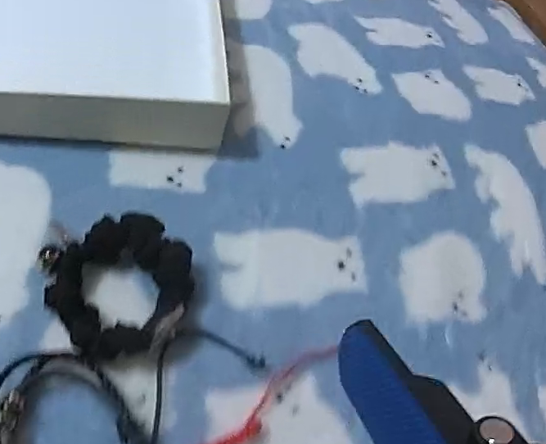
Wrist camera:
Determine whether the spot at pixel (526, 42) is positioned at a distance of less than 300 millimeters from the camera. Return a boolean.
false
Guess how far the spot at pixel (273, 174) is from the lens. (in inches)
10.6
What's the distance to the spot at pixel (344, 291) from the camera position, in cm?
23.8
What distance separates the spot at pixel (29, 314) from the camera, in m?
0.191
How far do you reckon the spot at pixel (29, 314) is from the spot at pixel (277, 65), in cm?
22.1
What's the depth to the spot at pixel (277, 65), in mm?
323
